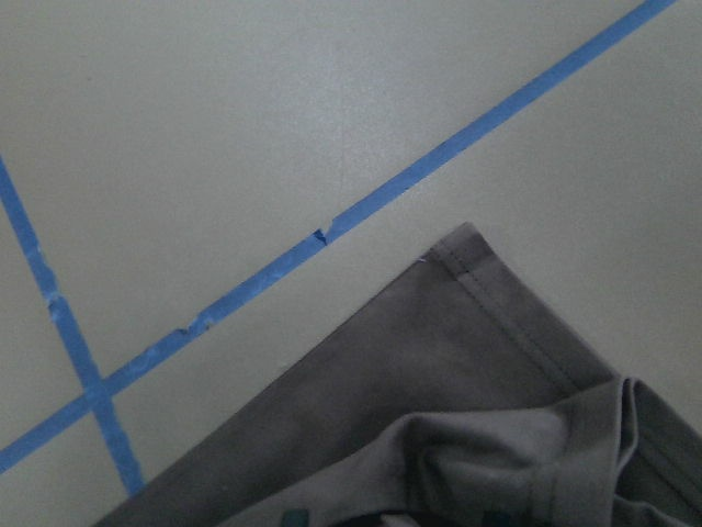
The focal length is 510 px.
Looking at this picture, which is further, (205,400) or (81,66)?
(81,66)

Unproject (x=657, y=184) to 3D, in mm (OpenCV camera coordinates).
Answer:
(137, -35, 228)

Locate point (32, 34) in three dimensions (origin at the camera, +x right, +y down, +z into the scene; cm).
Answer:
(-21.9, -15.5, 34.5)

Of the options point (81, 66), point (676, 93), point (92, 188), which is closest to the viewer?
point (676, 93)

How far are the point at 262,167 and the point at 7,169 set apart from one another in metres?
0.161

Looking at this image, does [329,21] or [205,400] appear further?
[329,21]

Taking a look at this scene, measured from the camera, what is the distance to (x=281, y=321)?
23.4 cm

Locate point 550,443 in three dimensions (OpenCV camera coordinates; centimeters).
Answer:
(7.1, 6.5, 18.3)

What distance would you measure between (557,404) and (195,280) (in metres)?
0.172

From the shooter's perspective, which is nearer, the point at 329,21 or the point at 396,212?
the point at 396,212

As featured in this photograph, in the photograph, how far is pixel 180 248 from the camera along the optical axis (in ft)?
0.849

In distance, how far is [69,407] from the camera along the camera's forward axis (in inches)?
9.30

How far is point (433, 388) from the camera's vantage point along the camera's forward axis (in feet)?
0.688

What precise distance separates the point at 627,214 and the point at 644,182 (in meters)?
0.018

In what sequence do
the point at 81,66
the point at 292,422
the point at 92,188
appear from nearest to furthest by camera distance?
the point at 292,422
the point at 92,188
the point at 81,66

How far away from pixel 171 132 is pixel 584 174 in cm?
22.0

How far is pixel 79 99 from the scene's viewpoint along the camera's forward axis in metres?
0.313

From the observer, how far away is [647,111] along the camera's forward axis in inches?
9.54

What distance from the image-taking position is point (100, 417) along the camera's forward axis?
23.2cm

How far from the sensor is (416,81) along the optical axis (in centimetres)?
27.3

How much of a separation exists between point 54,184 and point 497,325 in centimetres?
25.4

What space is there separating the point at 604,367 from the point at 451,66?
0.170 m

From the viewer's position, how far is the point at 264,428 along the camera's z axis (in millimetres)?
216
